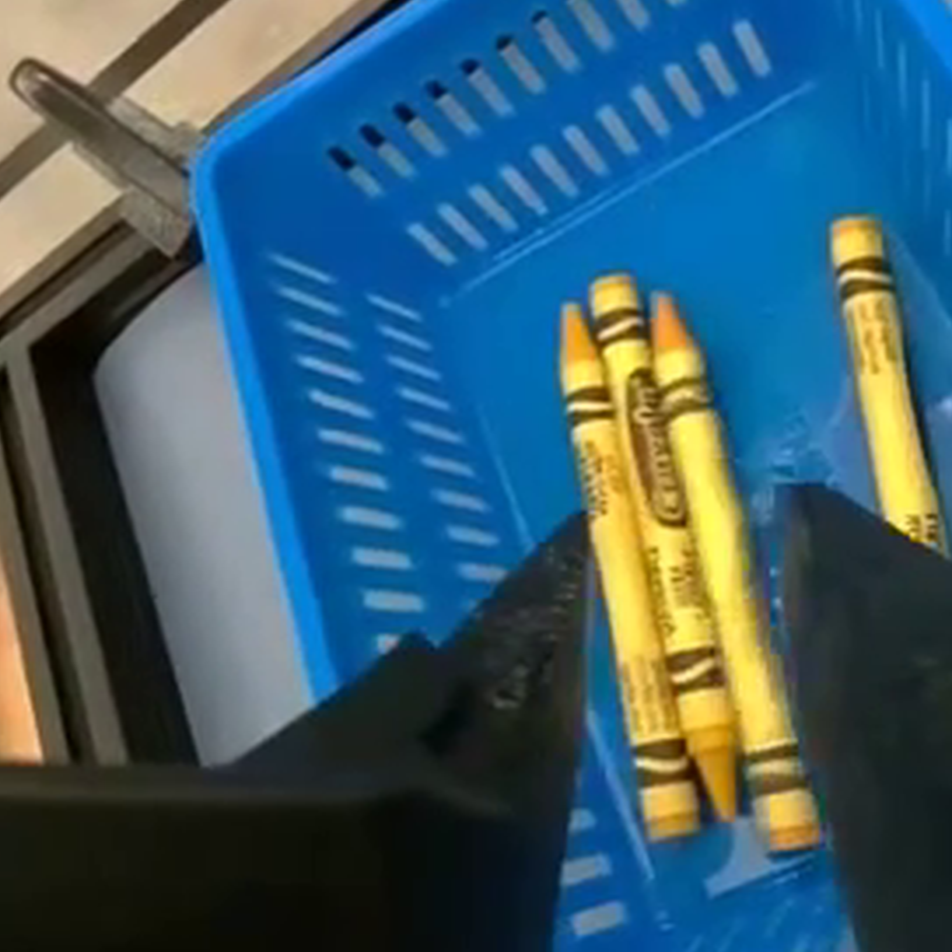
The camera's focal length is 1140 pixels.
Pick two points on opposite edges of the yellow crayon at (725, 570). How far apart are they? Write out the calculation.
Real span ~ 9.3 cm
Edge pixels: (658, 295), (794, 849)
Span in pixels = sqrt((794 - 658)**2 + (849 - 295)**2) = 570 px
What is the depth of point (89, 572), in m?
0.23
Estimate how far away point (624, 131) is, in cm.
21.2
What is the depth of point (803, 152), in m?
0.21
